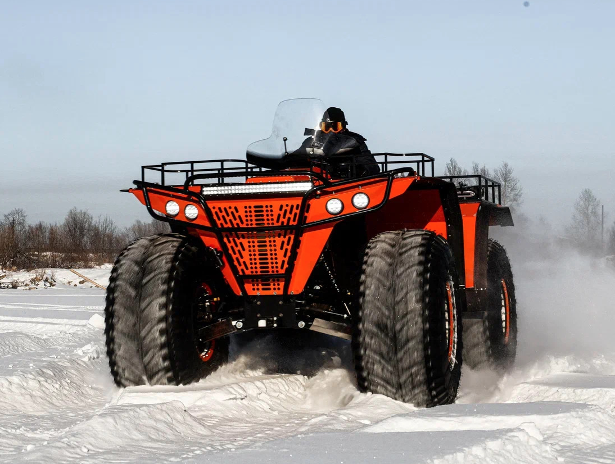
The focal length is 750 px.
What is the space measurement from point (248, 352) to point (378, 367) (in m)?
2.10

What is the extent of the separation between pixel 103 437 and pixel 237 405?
1371 mm

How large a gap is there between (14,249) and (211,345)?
83.4 ft

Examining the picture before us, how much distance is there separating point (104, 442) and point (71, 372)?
2595 mm

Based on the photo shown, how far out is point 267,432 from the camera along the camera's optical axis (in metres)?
4.39

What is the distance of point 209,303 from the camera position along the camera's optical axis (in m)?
5.93

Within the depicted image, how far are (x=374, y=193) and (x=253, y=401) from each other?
1.69 m

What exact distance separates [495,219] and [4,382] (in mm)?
5241

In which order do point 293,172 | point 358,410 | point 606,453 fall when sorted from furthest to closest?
point 293,172, point 358,410, point 606,453

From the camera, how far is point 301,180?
555cm

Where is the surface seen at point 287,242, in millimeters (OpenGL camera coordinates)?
(-146, -80, -5480)

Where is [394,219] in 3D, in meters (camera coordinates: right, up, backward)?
(0.76, 0.11, -6.59)

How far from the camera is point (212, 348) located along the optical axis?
6.09 m

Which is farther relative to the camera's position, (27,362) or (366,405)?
(27,362)

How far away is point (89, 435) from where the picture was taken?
377 centimetres

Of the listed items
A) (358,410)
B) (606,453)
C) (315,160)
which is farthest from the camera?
(315,160)

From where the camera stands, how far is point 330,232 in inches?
215

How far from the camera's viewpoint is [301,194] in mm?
5406

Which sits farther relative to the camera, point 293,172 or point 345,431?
point 293,172

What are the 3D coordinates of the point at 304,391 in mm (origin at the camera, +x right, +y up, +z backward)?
(-24, -1220, -5738)

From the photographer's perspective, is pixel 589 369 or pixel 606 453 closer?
pixel 606 453

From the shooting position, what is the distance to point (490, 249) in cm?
777

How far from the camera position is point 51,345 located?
8336mm
